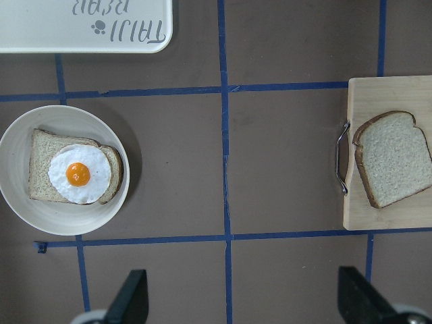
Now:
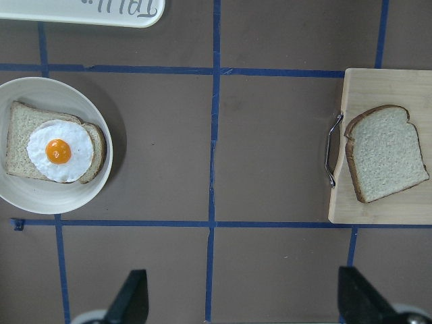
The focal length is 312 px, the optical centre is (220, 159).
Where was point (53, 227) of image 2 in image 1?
[75, 248]
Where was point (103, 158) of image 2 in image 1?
[120, 179]
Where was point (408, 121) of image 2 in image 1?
[414, 126]
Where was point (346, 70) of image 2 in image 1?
[350, 80]
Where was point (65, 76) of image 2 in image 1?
[82, 103]
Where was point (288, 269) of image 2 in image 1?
[307, 279]
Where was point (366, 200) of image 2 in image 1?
[380, 205]
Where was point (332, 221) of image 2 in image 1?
[347, 228]
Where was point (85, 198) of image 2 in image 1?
[104, 218]
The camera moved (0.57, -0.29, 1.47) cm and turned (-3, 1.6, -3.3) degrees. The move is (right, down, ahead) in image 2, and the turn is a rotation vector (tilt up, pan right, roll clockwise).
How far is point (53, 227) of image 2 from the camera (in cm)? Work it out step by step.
Match in image 1: (75, 248)
Lens distortion: small
With the camera's turn undone = (75, 248) rotated by (3, -1.6, 3.3) degrees = (62, 223)
Shift in x = 62 - 53 = 9 px, too small to triangulate
Estimated depth ~ 50.3 cm
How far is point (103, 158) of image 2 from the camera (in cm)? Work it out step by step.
Match in image 1: (120, 179)
Lens distortion: small
With the camera's turn undone = (120, 179) rotated by (3, -1.6, 3.3) degrees = (110, 157)
Shift in x = 110 - 103 = 7 px, too small to triangulate
Estimated depth ~ 46.5 cm
